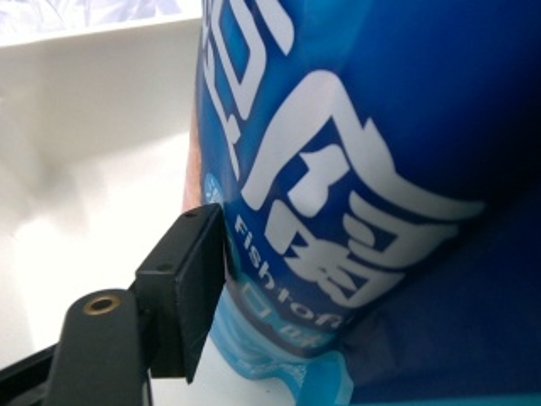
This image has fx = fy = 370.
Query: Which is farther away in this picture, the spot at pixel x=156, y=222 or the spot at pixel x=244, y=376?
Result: the spot at pixel x=156, y=222
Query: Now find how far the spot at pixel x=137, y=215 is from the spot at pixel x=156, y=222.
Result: 1.2 centimeters
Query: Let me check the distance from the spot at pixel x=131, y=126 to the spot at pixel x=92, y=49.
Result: 5.3 centimeters
